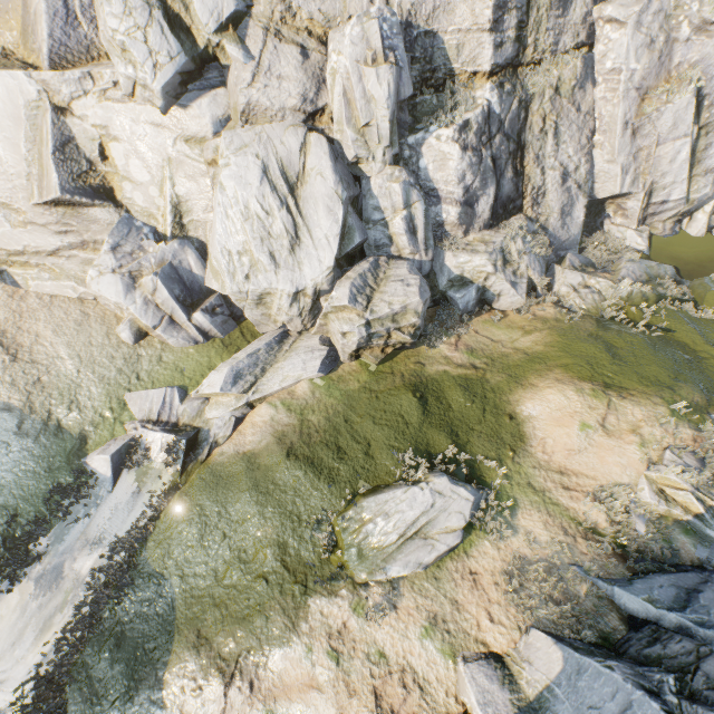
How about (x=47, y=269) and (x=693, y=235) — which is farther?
(x=693, y=235)

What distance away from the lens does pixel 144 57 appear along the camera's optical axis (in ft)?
36.4

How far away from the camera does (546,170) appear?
1385 centimetres

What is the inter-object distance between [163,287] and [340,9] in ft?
35.2

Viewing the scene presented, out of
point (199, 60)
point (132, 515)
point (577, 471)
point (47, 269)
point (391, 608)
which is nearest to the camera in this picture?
point (391, 608)

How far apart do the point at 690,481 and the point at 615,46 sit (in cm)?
1413

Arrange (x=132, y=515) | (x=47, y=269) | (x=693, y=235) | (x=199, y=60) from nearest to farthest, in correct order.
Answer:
1. (x=132, y=515)
2. (x=199, y=60)
3. (x=47, y=269)
4. (x=693, y=235)

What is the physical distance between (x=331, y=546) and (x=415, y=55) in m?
15.5

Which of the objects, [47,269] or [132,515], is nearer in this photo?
[132,515]

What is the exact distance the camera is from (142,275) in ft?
42.6

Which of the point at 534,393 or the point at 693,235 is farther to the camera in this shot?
the point at 693,235

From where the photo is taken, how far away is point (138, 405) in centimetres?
1241

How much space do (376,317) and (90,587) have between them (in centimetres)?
1121

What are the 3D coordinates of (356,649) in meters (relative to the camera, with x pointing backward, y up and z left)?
(-8.09, -6.63, 0.01)

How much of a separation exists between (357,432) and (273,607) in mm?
4927

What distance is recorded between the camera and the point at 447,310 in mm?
13578

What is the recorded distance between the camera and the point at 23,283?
13.5 meters

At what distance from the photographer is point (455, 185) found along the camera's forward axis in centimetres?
1281

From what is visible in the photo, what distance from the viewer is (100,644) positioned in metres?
9.27

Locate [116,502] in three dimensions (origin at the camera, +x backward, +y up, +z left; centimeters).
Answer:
(-1110, -453, 748)

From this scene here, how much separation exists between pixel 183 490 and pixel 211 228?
910 centimetres

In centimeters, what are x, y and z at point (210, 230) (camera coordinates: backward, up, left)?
(-1319, 468, 542)

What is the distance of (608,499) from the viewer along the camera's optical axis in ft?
29.5
